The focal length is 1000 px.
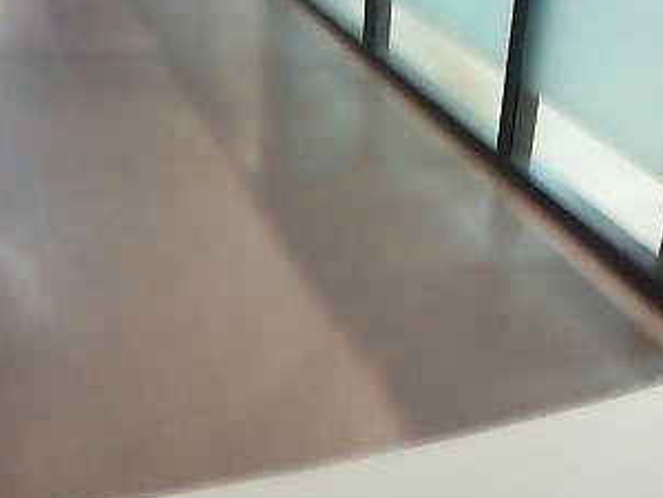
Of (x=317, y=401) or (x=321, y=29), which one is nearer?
(x=317, y=401)

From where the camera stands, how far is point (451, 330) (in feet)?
6.921

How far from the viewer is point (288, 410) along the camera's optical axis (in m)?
1.839

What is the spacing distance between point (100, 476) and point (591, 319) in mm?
1089

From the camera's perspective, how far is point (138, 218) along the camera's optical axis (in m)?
2.545

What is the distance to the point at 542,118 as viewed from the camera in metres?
2.791

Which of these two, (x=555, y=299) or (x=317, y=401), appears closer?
(x=317, y=401)

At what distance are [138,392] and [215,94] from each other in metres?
1.723

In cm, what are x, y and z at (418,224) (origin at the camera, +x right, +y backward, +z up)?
(22.5, -257.8, 6.3)

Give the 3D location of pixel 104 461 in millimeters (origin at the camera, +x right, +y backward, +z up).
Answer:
(-372, -1700, -352)

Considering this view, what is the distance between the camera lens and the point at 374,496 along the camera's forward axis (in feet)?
1.547

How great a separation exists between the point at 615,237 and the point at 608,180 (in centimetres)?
16.2

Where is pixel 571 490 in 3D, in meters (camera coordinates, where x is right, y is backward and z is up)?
(0.117, -0.480, -0.118)

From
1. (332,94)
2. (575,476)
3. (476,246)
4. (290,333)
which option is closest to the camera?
(575,476)

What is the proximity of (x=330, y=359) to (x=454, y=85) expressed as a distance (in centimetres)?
155.3

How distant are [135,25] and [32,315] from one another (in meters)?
2.256

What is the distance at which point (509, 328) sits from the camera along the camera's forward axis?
2.126 metres

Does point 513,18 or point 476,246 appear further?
point 513,18

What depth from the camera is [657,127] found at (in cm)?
224.5

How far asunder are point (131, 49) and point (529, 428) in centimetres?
348.9

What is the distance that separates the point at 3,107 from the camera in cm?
321.2

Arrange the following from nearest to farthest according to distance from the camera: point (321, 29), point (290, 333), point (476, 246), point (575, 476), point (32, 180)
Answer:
point (575, 476)
point (290, 333)
point (476, 246)
point (32, 180)
point (321, 29)

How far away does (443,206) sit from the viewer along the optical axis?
2686mm
